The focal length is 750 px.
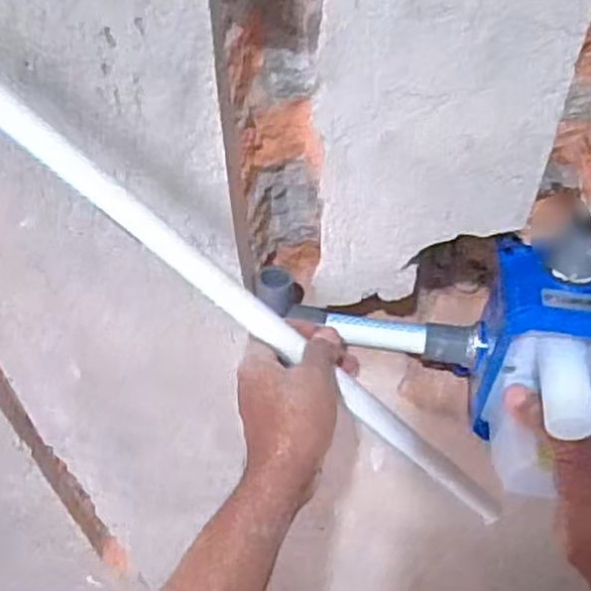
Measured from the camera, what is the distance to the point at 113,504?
0.943 m

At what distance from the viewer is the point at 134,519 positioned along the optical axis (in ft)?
3.144

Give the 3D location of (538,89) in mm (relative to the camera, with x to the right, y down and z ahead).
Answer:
(125, -106, 399)

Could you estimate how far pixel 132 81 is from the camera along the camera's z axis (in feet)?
1.418

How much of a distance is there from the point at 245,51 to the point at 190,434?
1.400 ft

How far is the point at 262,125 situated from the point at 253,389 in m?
0.176

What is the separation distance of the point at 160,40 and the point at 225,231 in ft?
0.481

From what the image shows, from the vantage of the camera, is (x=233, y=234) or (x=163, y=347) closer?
(x=233, y=234)

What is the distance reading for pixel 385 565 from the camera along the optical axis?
0.942 m

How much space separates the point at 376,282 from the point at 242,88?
0.537ft

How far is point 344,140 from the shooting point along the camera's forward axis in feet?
1.454

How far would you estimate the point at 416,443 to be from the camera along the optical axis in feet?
1.986

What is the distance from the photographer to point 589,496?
46.9cm

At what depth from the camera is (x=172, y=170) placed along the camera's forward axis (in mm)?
480

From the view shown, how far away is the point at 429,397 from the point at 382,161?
279 millimetres

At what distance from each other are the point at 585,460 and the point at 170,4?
0.363 meters

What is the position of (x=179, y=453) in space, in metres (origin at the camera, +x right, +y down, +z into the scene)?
(-0.123, 0.168, 0.793)

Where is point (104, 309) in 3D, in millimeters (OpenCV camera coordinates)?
(-156, 12, 608)

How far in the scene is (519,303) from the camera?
51.6cm

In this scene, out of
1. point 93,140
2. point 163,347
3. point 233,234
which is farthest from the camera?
point 163,347

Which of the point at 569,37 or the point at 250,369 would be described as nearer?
the point at 569,37

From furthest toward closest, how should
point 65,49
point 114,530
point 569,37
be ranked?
point 114,530, point 65,49, point 569,37

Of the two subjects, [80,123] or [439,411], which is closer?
[80,123]
